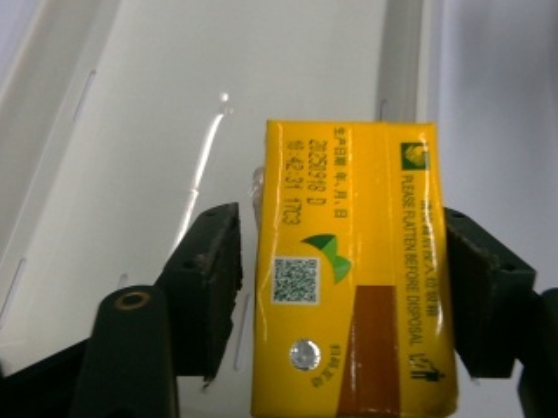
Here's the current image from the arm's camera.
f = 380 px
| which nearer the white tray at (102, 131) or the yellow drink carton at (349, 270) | yellow drink carton |
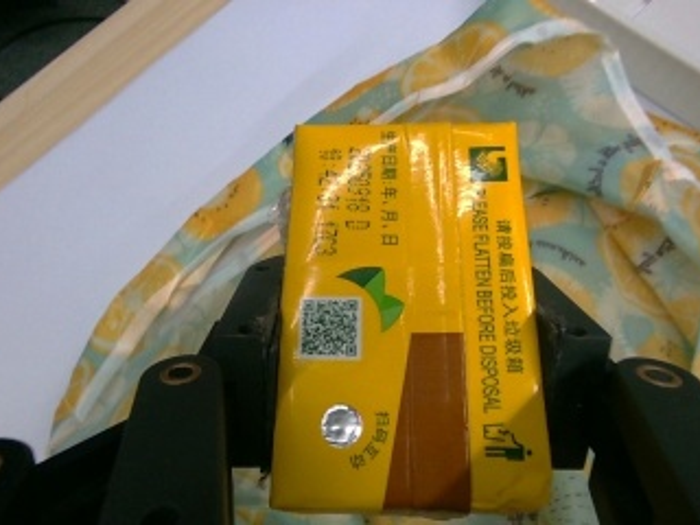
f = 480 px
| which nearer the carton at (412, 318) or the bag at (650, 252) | carton |
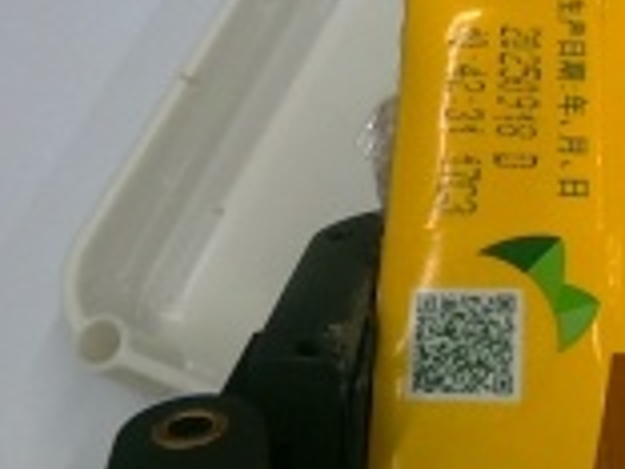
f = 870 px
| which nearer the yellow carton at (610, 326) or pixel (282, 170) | yellow carton at (610, 326) |
